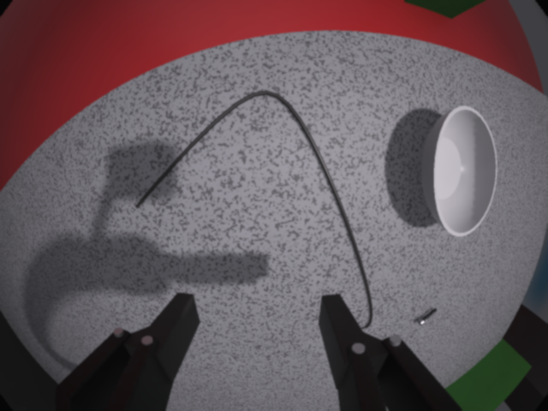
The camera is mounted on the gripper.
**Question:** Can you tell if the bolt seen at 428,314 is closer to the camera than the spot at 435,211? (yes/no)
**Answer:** No

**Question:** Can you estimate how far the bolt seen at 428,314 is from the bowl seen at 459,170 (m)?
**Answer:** 0.178 m

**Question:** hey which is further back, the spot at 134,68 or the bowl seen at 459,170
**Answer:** The spot at 134,68

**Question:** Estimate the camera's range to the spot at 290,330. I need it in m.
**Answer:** 0.175 m

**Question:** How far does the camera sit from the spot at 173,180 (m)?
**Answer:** 0.137 m

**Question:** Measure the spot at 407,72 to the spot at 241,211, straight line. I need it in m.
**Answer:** 0.184 m

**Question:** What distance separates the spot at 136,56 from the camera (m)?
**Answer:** 0.645 m

